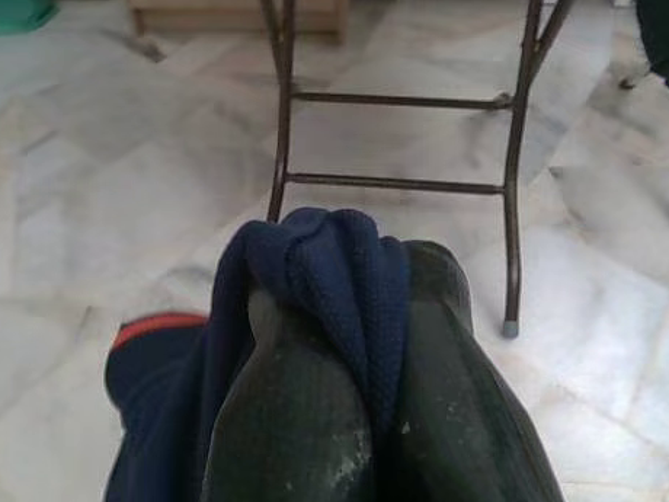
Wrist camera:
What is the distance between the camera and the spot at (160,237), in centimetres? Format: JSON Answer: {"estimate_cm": 103.8}
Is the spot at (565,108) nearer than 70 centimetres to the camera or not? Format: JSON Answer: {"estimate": false}
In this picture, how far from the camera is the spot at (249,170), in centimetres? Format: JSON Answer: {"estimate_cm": 115.6}
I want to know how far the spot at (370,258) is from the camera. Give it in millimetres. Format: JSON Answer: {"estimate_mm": 71}
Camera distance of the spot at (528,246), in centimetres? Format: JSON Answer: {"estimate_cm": 103.8}
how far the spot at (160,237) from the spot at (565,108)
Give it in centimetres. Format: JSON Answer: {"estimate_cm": 90.6}
